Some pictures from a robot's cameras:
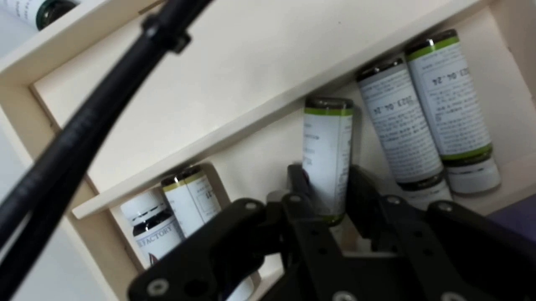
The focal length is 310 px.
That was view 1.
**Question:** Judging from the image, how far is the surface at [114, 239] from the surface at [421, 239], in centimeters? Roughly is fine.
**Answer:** 16 cm.

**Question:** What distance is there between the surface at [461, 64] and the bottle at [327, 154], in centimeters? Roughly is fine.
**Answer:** 8 cm.

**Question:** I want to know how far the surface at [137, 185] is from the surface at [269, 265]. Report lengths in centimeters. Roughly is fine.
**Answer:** 9 cm.

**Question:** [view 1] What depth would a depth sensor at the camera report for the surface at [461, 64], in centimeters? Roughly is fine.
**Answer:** 15 cm.

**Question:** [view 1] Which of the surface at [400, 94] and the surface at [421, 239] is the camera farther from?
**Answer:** The surface at [400, 94].

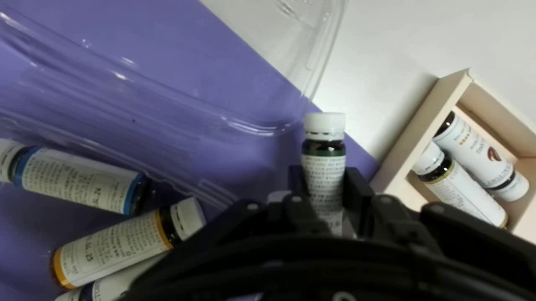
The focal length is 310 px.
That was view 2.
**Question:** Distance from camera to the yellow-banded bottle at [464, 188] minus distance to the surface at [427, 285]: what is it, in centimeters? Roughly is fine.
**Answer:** 12 cm.

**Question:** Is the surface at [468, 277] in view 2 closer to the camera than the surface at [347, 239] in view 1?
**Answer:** Yes.

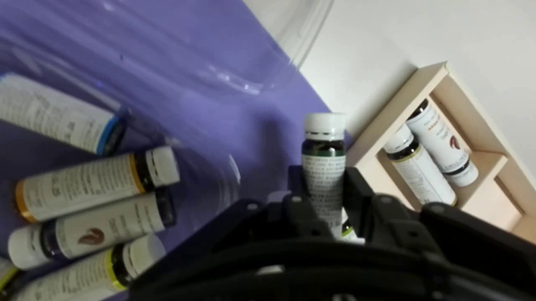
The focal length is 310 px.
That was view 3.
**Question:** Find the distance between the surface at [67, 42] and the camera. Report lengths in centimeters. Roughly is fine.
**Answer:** 17 cm.

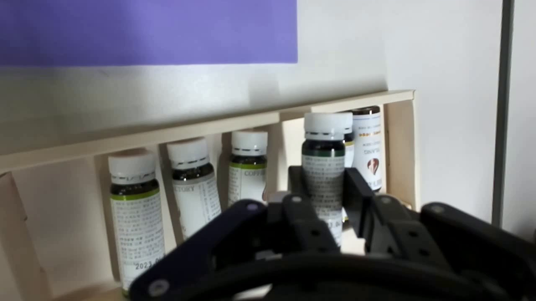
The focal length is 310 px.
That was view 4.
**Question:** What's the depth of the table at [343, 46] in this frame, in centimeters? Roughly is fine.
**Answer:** 22 cm.

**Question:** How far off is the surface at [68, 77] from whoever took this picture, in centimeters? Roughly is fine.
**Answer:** 15 cm.

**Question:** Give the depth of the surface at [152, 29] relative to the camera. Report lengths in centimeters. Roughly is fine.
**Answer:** 17 cm.

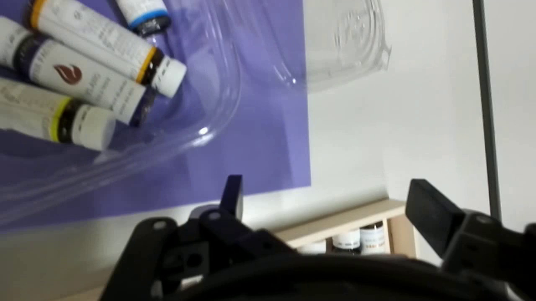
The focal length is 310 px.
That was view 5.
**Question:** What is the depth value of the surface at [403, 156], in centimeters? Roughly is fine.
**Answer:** 29 cm.

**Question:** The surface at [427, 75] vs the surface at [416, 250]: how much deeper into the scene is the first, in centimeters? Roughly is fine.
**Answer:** 6 cm.

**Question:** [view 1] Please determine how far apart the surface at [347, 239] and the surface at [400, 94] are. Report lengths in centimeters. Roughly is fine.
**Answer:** 8 cm.

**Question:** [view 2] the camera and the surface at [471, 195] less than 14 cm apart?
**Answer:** No.

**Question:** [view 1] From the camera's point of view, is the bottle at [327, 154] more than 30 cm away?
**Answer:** No.

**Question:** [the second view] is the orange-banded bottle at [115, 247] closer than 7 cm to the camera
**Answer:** No.

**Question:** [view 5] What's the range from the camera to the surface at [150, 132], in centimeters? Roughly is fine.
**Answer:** 19 cm.

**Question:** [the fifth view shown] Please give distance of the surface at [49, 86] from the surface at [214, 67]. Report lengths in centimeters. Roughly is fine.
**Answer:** 10 cm.

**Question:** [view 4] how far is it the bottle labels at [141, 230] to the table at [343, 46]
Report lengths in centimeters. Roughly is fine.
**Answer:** 18 cm.

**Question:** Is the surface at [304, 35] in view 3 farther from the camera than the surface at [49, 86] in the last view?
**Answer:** Yes.

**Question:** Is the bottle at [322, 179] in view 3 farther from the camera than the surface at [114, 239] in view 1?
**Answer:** No.

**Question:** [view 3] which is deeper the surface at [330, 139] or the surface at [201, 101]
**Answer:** The surface at [201, 101].

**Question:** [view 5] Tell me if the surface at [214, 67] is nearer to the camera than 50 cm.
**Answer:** Yes.

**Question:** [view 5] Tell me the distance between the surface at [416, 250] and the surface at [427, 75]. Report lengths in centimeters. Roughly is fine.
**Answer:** 17 cm.

